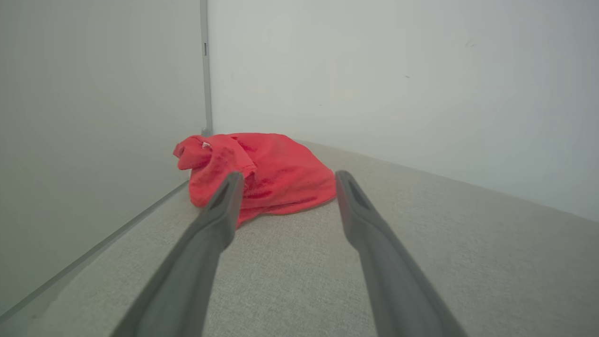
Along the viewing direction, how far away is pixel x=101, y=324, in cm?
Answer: 19.6 cm
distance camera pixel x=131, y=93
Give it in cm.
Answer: 55.1 cm
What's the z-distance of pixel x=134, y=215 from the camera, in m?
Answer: 0.665 m
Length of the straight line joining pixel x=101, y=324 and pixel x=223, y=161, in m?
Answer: 0.186 m
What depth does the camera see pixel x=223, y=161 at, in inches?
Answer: 10.6 in
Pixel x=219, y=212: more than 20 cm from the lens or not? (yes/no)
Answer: no
